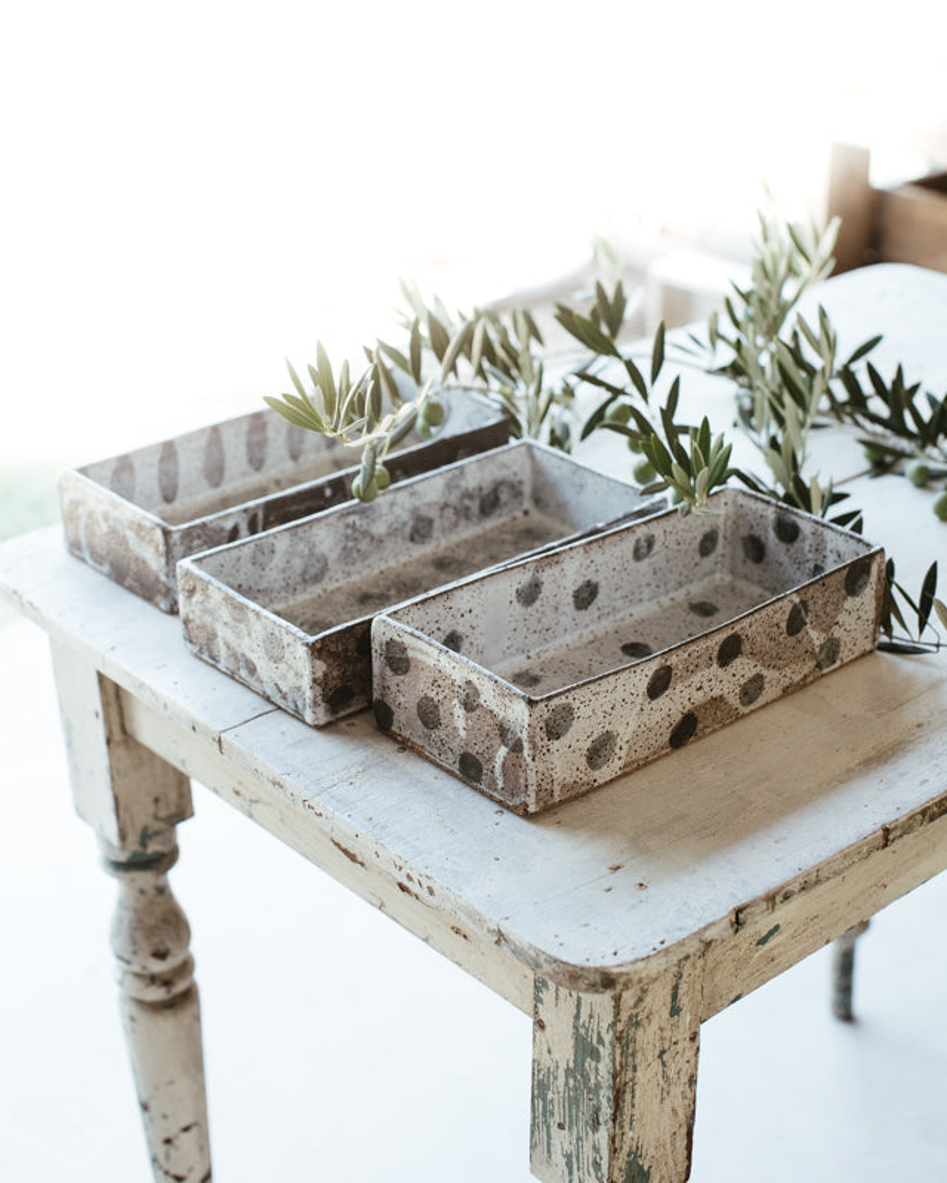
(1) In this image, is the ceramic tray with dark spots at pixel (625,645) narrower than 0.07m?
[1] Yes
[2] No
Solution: 2
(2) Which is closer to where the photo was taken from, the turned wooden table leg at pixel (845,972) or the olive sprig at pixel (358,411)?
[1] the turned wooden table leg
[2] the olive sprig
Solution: 2
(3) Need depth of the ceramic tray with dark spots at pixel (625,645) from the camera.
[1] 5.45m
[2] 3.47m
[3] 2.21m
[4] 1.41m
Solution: 4
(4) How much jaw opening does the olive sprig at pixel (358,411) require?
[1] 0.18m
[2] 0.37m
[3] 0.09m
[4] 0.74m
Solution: 3
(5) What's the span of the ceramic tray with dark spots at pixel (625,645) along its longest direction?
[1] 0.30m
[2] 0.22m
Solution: 1
